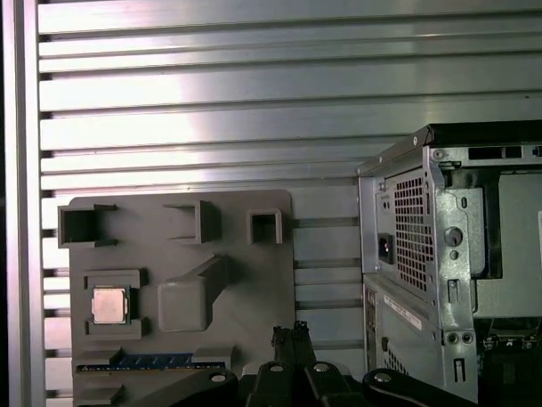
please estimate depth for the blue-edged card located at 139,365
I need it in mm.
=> 318 mm.
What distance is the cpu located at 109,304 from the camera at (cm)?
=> 32.8 cm.
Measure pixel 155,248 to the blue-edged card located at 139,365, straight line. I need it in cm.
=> 10.7 cm.
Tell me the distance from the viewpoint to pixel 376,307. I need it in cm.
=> 28.8 cm.
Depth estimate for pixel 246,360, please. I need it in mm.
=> 337 mm.
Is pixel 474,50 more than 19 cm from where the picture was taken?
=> Yes.
